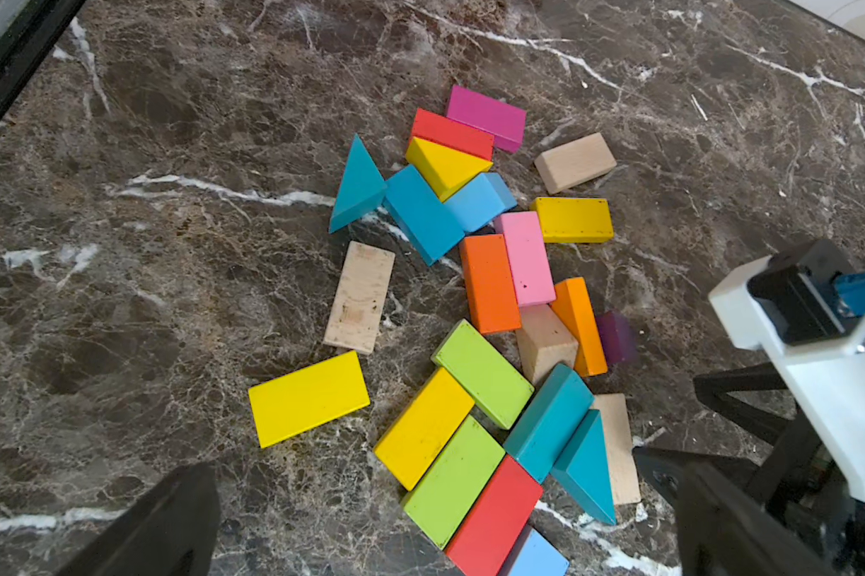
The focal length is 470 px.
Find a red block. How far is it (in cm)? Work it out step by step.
Location: (490, 529)
Edge pixels: (472, 509), (518, 536)
Size in the image = √((518 − 472)² + (536 − 509)²) = 53 px
Physical size ≈ 3.1 cm
Distance = focal length × physical size / size in the image = 470 × 3.1 / 53 = 27.5 cm
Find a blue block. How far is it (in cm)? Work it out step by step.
Location: (580, 467)
Edge pixels: (553, 474), (608, 466)
Size in the image = √((608 − 553)² + (474 − 466)²) = 56 px
Physical size ≈ 3.3 cm
Distance = focal length × physical size / size in the image = 470 × 3.3 / 56 = 27.7 cm
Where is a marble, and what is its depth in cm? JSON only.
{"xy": [112, 282], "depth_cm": 26.7}
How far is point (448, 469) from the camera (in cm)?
26.9
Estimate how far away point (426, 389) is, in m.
0.281
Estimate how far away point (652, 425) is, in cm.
32.8
